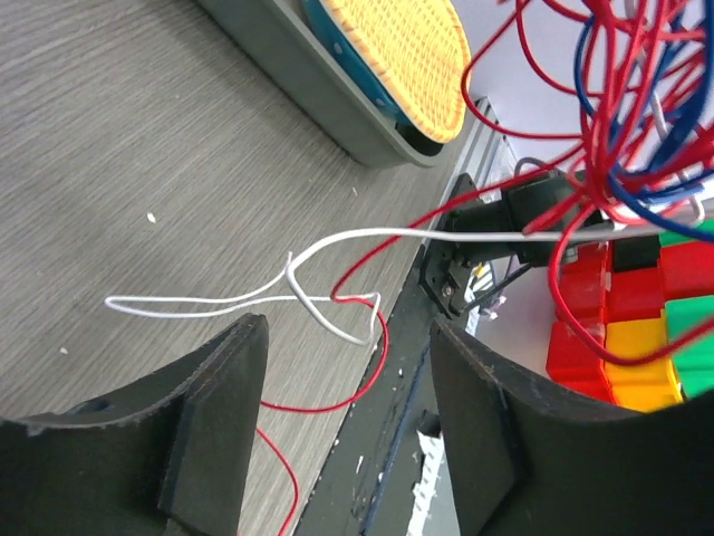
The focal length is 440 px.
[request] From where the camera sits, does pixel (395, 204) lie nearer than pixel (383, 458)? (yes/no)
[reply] No
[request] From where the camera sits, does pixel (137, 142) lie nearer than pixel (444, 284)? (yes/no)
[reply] Yes
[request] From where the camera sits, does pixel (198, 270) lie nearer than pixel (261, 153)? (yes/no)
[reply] Yes
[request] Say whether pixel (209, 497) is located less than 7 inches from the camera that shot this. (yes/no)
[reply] Yes
